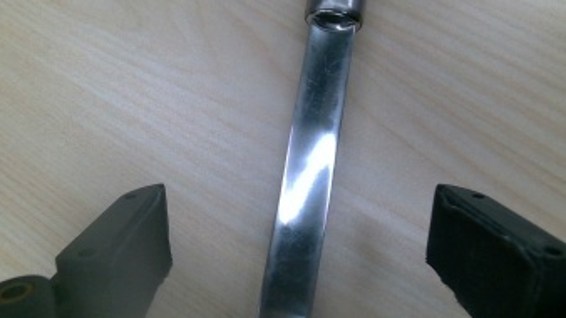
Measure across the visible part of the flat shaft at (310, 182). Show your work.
Physical span ≈ 1.7 cm
Edge pixels: (284, 178), (330, 186)
Apparent span = √((330 − 284)² + (186 − 178)²) = 47 px
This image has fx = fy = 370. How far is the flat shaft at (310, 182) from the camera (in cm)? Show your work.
Distance from the camera = focal length × physical span ÷ apparent span = 370 × 1.7 ÷ 47 = 13.4 cm
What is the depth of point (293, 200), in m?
0.128
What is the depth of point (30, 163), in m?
0.136
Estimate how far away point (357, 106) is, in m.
0.141
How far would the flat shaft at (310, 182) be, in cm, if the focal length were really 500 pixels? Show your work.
Distance from the camera = focal length × physical span ÷ apparent span = 500 × 1.7 ÷ 47 = 18.1 cm
